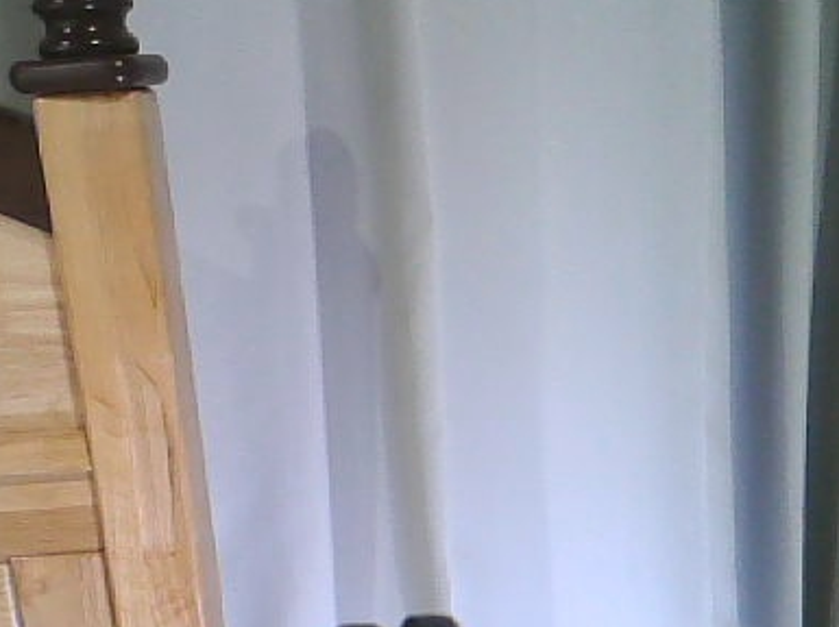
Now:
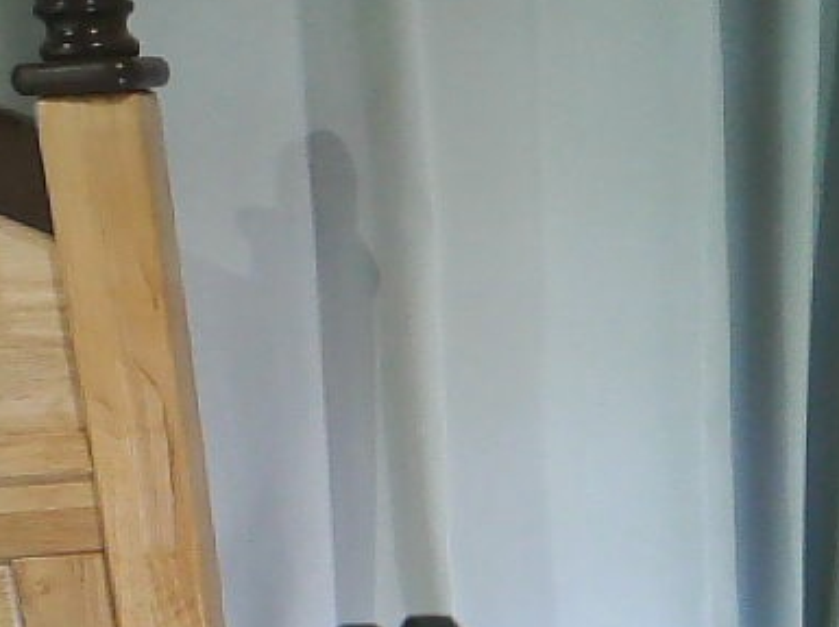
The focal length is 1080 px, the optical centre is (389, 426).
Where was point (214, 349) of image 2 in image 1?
[213, 348]
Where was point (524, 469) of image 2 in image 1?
[523, 468]
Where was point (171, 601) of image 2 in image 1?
[169, 601]
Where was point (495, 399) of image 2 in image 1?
[495, 398]
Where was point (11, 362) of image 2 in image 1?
[10, 361]
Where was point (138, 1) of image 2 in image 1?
out of view
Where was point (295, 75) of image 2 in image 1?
[294, 73]
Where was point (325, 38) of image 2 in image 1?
[325, 36]
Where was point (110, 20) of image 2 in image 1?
[108, 18]
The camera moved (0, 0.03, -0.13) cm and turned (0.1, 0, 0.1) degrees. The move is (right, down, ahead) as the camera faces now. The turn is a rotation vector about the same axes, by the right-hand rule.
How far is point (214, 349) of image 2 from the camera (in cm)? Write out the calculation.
Match in image 1: (213, 348)
Lens distortion: small
Without the rotation = (213, 348) rotated by (-0.1, 0, -0.1) degrees = (213, 350)
Shift in x = 213 - 214 = -1 px, too small to triangulate
Depth ~ 83.1 cm
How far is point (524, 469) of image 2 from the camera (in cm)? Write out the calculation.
Match in image 1: (523, 468)
Lens distortion: small
Without the rotation = (523, 468) rotated by (-0.1, 0, -0.1) degrees = (523, 470)
Shift in x = 523 - 524 = -1 px, too small to triangulate
Depth ~ 83.4 cm
